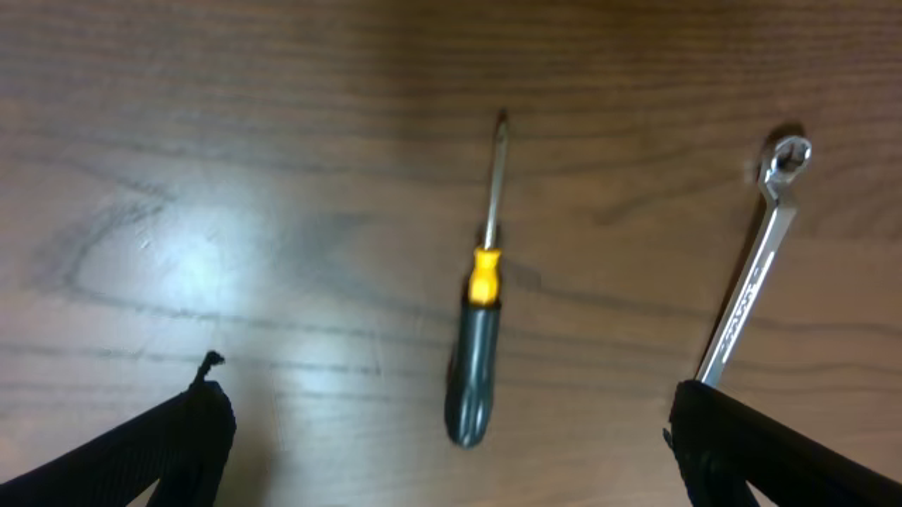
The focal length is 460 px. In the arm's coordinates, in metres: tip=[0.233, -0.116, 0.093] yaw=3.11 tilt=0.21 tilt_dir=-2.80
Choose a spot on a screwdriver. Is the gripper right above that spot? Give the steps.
Screwdriver: at (471, 373)
Spot straight below the gripper: (399, 248)
Gap right in the picture ≈ 0.029 m
Gap up in the picture ≈ -0.055 m
Picture right, in the arm's axes = (cos(yaw), sin(yaw)) = (cos(3.11), sin(3.11)) = (-1.000, 0.032)
Picture up, in the arm's axes = (-sin(yaw), cos(yaw)) = (-0.032, -1.000)
Move = gap right × picture right + gap up × picture up = 0.029 × (-1.000, 0.032) + (-0.055) × (-0.032, -1.000) = (-0.027, 0.056) m
Goal = tip + move = (0.233, -0.116) + (-0.027, 0.056) = (0.206, -0.060) m
Distance to move = √((-0.027)² + 0.056²) = 0.062 m
Lined up (within 0.02 m)? 0.062 ≥ 0.02, so no
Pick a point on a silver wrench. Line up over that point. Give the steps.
Silver wrench: at (787, 155)
Spot straight below the gripper: (399, 248)
Gap right in the picture ≈ 0.171 m
Gap up in the picture ≈ 0.036 m
Picture right, in the arm's axes = (cos(yaw), sin(yaw)) = (cos(3.11), sin(3.11)) = (-1.000, 0.032)
Picture up, in the arm's axes = (-sin(yaw), cos(yaw)) = (-0.032, -1.000)
Move = gap right × picture right + gap up × picture up = 0.171 × (-1.000, 0.032) + 0.036 × (-0.032, -1.000) = (-0.172, -0.031) m
Goal = tip + move = (0.233, -0.116) + (-0.172, -0.031) = (0.061, -0.147) m
Distance to move = √((-0.172)² + (-0.031)²) = 0.175 m
Lined up before the move (within 0.02 m)? 0.175 ≥ 0.02, so no
